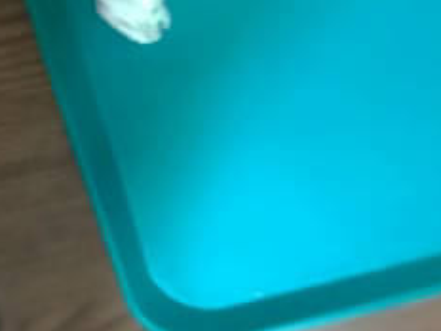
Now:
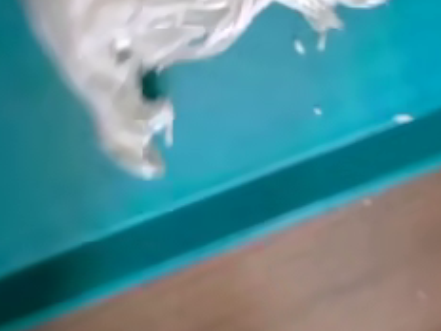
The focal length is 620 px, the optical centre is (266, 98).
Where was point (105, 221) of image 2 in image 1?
out of view
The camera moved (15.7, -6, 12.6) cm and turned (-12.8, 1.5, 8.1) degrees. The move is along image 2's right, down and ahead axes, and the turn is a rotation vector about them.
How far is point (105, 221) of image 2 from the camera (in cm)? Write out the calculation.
Same point in image 1: out of view, so can't triangulate
Depth ≈ 23.5 cm
